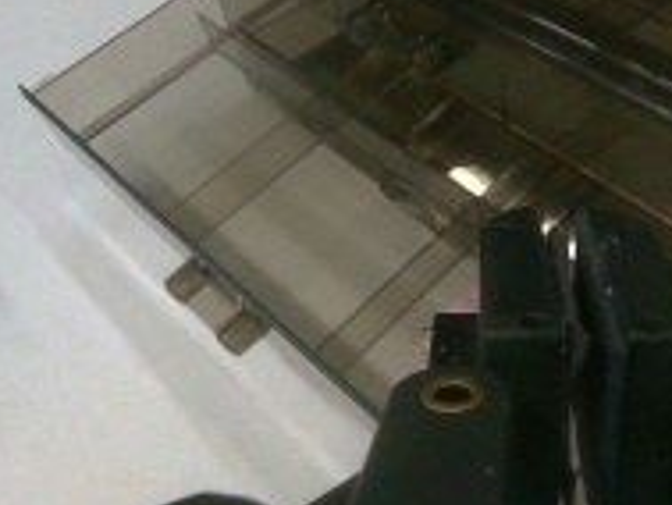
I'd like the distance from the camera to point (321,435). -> Approx. 241 millimeters
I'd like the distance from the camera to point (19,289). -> Approx. 304 millimeters
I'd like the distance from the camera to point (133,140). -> Approx. 312 millimeters
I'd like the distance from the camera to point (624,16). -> Approx. 216 millimeters
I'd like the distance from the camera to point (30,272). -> Approx. 308 millimeters
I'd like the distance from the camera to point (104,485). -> Approx. 247 millimeters
